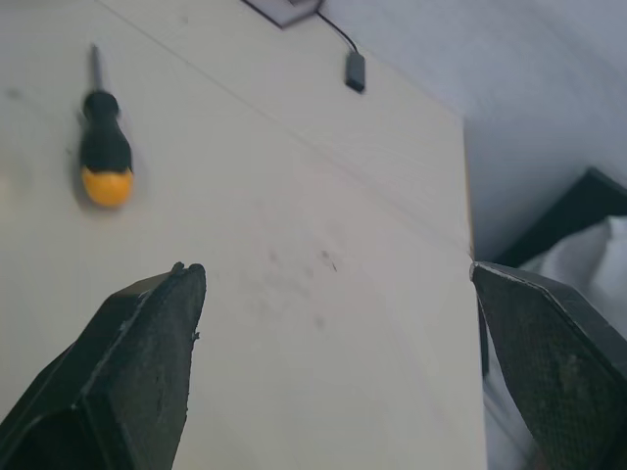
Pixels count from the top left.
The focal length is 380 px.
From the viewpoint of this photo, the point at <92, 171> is 7.4 inches away.
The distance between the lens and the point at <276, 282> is 9.2 inches.
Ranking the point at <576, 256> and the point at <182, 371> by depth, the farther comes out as the point at <576, 256>.
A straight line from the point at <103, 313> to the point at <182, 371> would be 0.9 inches long.
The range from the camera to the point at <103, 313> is 2.6 inches.
